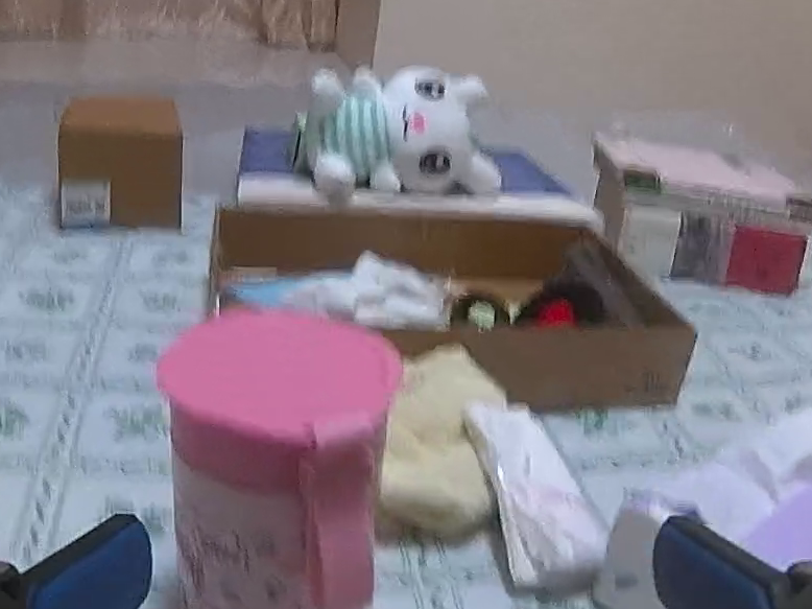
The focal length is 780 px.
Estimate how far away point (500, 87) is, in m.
1.587
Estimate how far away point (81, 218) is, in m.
0.700
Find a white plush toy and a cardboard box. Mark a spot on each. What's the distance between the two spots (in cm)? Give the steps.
White plush toy: at (401, 136), depth ≈ 70.0 cm
Cardboard box: at (116, 145), depth ≈ 67.9 cm
Gap across the image ≈ 26.6 cm
Depth gap = 70.0 - 67.9 = 2.1 cm
Total distance = √(gap across the image² + depth gap²) = √(26.6² + 2.1²) = 26.7 cm
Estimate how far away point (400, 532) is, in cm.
40.3
